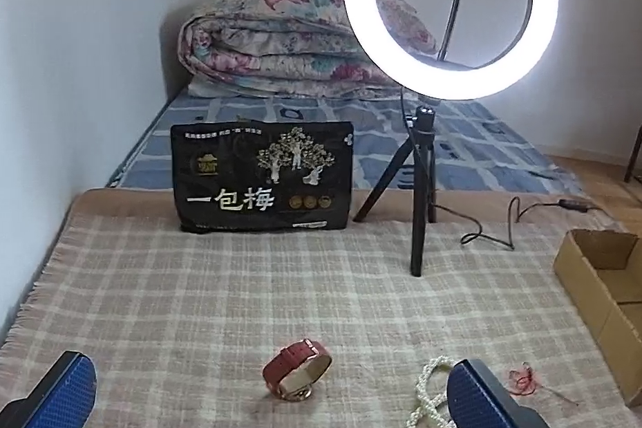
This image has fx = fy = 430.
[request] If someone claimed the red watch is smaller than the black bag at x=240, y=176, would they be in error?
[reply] No.
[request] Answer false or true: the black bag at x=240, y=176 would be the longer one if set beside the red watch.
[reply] True.
